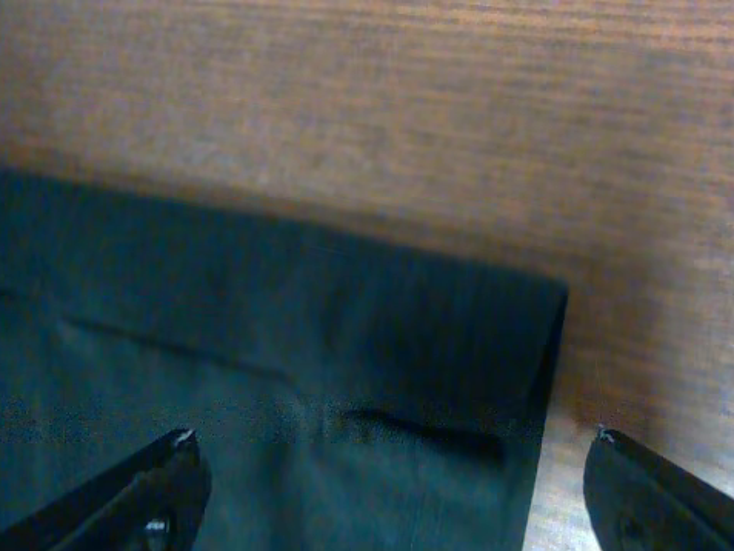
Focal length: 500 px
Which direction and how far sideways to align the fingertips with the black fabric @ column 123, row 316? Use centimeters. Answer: 7.7 cm to the left
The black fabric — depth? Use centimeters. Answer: About 14.2 cm
